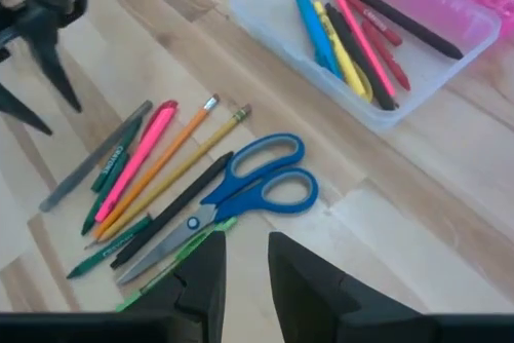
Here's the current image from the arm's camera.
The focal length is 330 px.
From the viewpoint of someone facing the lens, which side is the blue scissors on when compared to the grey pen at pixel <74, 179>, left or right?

left

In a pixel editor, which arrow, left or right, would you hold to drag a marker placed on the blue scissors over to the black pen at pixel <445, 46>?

right

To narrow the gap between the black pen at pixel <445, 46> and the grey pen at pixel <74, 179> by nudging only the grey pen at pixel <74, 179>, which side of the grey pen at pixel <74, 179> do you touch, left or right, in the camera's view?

left

